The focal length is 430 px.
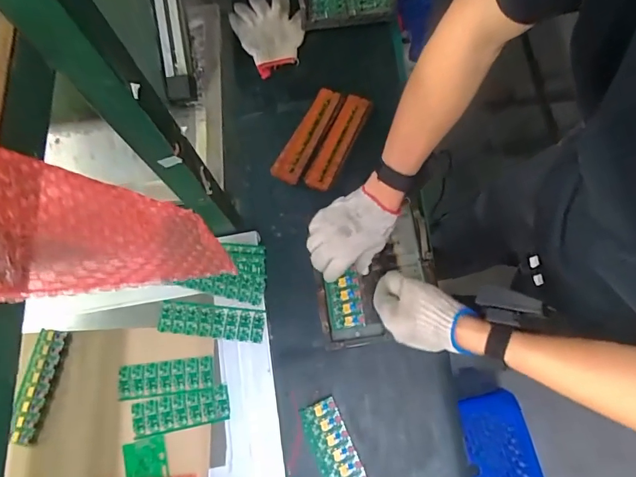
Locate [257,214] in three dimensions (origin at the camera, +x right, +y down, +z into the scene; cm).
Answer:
(-10.2, -4.1, 72.3)

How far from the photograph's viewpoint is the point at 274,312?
64.3 cm

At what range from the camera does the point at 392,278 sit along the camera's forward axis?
54.6 cm

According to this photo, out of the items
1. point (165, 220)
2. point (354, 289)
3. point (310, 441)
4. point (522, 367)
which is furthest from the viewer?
point (354, 289)

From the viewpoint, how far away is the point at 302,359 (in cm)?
62.7

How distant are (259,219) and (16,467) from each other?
49.0 centimetres

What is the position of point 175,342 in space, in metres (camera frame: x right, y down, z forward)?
(-0.211, 0.153, 0.633)

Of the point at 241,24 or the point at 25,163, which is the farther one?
the point at 241,24

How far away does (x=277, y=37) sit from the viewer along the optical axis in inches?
31.32

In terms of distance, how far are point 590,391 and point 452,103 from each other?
0.316 meters

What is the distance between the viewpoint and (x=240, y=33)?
82.2cm

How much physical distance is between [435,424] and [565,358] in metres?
0.247

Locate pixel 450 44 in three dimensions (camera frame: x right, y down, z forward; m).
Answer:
(0.133, -0.194, 0.430)

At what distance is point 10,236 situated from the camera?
0.234 m

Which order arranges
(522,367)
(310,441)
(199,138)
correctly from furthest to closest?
(199,138)
(310,441)
(522,367)

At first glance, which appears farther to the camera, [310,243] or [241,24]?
[241,24]

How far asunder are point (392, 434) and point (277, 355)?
0.194 metres

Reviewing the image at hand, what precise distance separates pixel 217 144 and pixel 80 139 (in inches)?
10.08

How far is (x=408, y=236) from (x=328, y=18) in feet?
1.460

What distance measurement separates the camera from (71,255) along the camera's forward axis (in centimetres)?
26.8

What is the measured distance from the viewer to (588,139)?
38.2 centimetres

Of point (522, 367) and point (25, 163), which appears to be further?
point (522, 367)

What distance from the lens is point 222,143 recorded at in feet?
2.492
